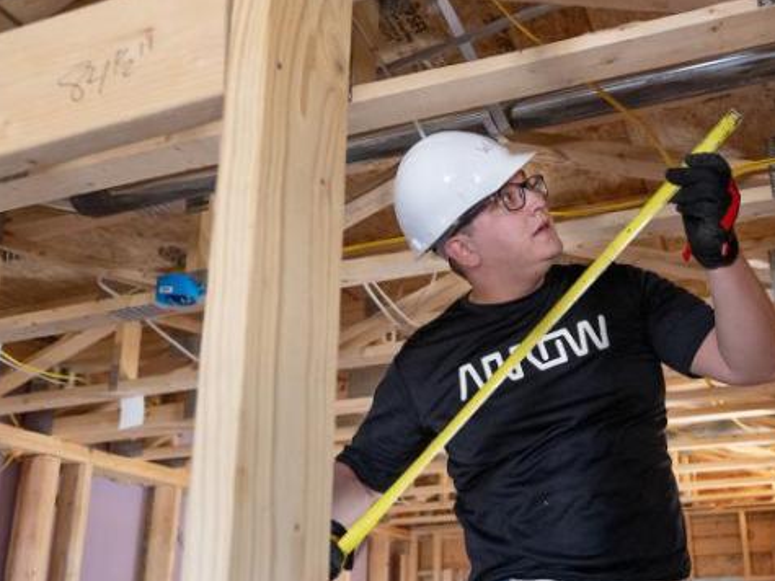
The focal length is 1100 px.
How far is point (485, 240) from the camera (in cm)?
188.3
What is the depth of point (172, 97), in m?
1.031
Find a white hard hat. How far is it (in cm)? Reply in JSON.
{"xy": [447, 181], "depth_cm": 184.1}
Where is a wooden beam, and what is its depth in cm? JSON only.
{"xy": [570, 62], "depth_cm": 154.6}
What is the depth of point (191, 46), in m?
1.037
